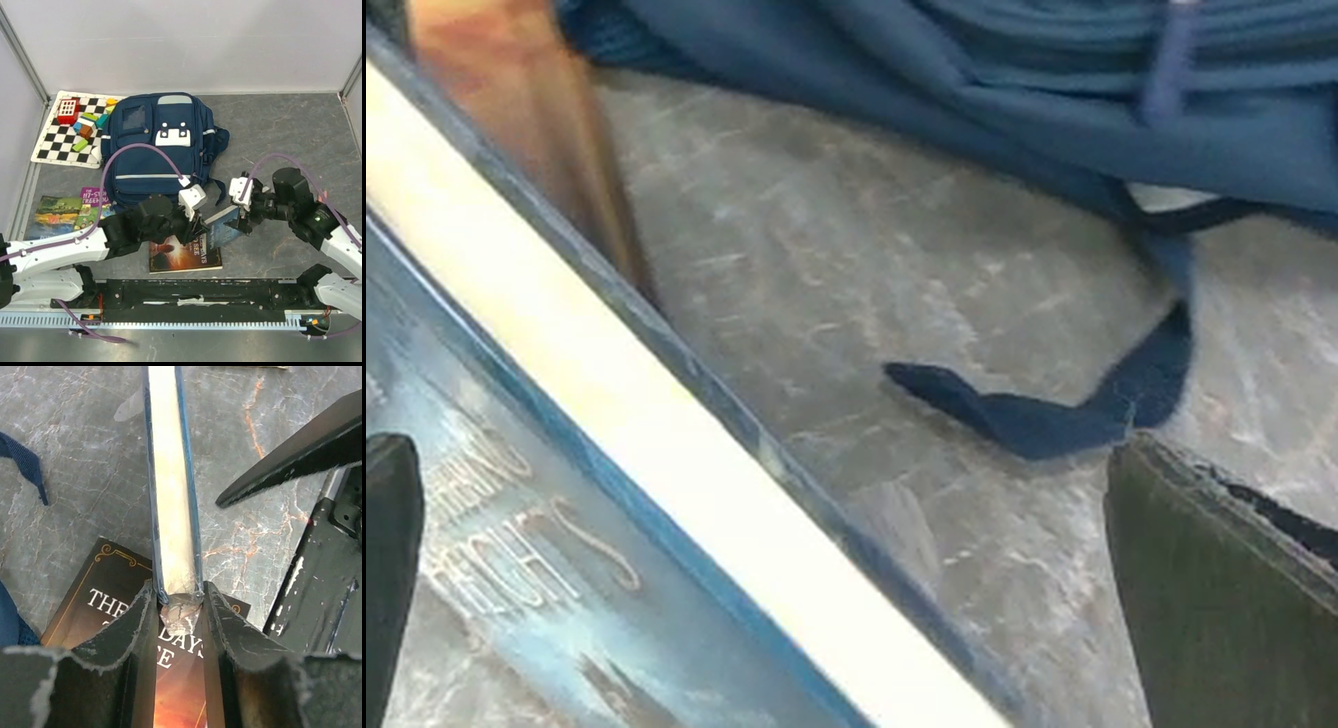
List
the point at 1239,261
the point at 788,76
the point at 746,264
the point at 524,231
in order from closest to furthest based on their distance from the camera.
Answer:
the point at 524,231, the point at 788,76, the point at 746,264, the point at 1239,261

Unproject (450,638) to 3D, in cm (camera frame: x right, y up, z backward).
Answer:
(-9.7, -6.6, -28.4)

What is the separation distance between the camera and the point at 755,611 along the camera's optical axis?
0.148 metres

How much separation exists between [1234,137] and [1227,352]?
85mm

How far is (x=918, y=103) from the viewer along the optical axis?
0.969ft

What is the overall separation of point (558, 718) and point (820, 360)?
0.112 meters

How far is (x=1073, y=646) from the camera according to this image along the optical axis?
0.331 m

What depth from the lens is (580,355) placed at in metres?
0.144

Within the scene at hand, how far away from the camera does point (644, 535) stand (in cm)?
14.8

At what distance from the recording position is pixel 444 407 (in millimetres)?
159

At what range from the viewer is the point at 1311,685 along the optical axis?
96 millimetres

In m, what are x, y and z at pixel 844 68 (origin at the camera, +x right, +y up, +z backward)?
(-0.002, 0.072, -0.289)

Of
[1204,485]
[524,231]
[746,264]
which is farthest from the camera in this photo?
[746,264]

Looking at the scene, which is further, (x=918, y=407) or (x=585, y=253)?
(x=918, y=407)

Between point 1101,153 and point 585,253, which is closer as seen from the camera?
point 585,253

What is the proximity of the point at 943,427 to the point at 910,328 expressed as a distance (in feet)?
0.094

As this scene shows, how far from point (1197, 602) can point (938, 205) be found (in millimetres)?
230

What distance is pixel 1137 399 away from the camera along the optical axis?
1.105 feet

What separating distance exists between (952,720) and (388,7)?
114 millimetres

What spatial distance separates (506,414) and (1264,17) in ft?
0.691

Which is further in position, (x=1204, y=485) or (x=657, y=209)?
(x=657, y=209)

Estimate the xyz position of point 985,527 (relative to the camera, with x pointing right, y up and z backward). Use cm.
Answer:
(3.5, -4.4, -32.9)

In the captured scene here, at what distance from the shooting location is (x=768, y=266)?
12.68 inches
